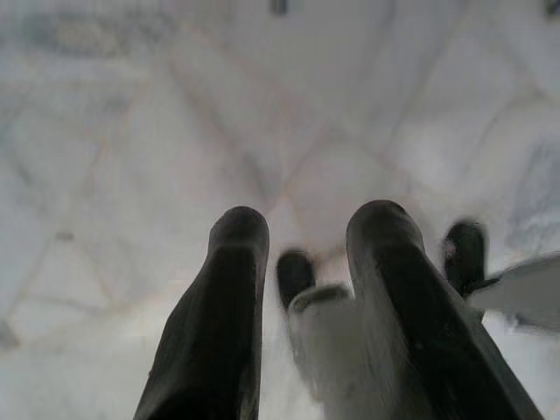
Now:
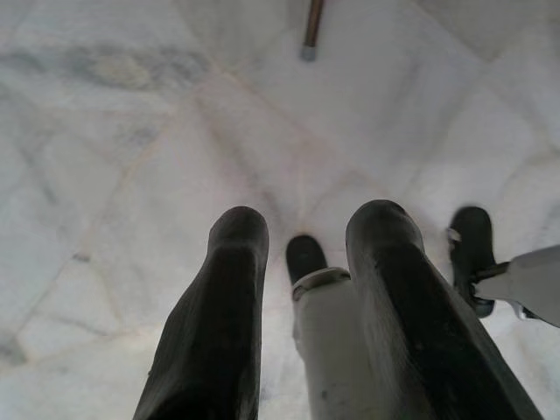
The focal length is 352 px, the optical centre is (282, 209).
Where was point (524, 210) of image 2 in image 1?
[508, 156]
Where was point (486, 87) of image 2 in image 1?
[465, 32]
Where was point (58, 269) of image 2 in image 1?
[40, 250]
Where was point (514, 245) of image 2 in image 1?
[499, 192]
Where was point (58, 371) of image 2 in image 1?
[51, 352]
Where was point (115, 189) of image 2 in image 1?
[91, 163]
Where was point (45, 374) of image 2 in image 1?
[39, 356]
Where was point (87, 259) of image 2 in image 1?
[71, 237]
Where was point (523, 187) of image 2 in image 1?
[506, 132]
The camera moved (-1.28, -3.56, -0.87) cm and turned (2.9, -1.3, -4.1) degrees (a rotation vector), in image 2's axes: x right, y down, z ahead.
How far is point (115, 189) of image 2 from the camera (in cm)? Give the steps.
Match in image 1: (91, 163)
Lens distortion: small
With the camera's turn undone = (91, 163) rotated by (-2.9, 1.3, 4.1) degrees = (105, 168)
Disparity in y = 168 - 189 = -21 px
Pixels from centre = 168 - 209 = -41 px
Depth = (focal length * move down - pixels from centre * move ahead) / disparity = (352 * (-3.56) - (-41) * (-0.87)) / (-21) = (-1253.12 - 35.67) / (-21) = -1288.79 / (-21) = 61.4 cm
